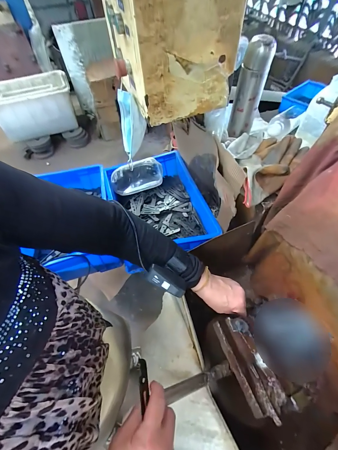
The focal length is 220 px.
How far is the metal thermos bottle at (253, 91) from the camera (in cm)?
55.9
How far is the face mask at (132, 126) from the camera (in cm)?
57.5
